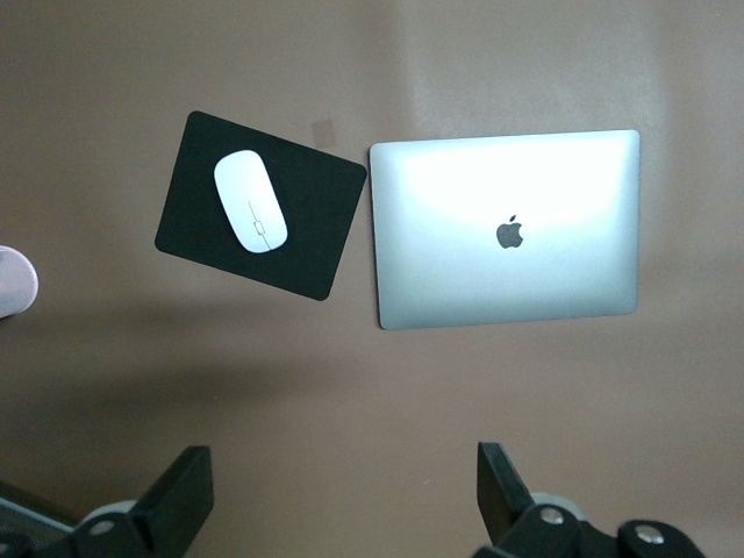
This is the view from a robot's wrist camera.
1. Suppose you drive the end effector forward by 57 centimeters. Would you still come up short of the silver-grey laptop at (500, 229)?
Nope.
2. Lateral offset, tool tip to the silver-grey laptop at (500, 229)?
It's 6.0 inches right.
